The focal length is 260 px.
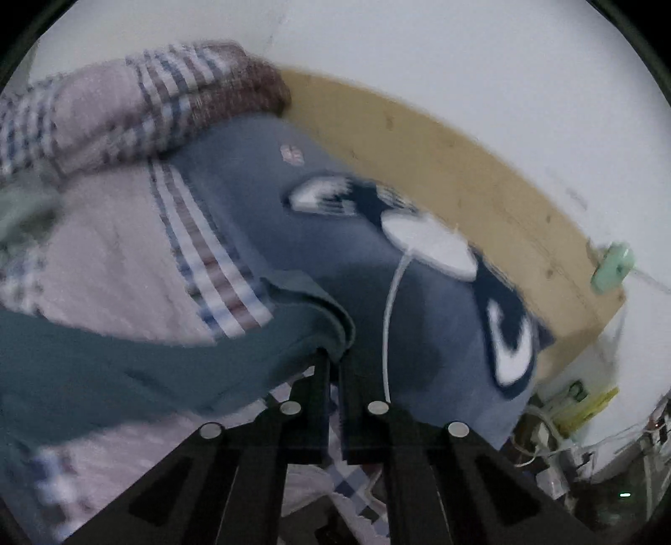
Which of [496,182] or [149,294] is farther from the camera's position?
[496,182]

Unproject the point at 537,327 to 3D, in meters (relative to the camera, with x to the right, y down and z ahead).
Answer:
(0.426, 0.074, 0.404)

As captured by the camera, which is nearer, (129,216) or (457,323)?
(457,323)

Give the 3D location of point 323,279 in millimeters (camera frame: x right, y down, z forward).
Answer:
(-9, -15, 326)

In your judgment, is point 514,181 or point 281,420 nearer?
point 281,420

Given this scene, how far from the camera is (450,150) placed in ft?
1.521

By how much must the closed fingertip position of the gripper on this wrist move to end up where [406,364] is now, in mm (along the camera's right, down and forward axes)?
(80, 42, 127)

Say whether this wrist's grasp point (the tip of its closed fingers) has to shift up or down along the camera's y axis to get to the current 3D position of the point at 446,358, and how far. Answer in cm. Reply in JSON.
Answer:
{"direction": "down", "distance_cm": 3.7}

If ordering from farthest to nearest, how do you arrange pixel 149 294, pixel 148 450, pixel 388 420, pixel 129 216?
pixel 129 216 → pixel 149 294 → pixel 148 450 → pixel 388 420

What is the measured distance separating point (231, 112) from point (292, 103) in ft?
0.756

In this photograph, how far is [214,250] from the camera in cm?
44.0

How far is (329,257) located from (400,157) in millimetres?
380

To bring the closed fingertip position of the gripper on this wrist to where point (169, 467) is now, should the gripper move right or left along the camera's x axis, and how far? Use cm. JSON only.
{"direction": "left", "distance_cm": 4.5}

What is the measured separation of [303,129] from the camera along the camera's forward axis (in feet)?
2.280

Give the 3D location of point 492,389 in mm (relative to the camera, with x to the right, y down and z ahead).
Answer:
(186, 112, 239)

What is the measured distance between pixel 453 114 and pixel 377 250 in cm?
45.3

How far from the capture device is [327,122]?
25.10 inches

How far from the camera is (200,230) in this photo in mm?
459

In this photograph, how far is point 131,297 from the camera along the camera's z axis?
29.7 cm

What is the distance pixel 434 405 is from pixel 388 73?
78.6 centimetres

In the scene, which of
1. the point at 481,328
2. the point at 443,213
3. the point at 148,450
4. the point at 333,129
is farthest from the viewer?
the point at 333,129

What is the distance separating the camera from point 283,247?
376 millimetres

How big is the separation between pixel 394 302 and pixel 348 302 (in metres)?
0.053

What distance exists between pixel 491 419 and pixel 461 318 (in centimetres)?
13.0

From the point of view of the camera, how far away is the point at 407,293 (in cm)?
28.7

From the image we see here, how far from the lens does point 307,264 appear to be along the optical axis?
1.137 feet

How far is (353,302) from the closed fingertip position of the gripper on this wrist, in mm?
170
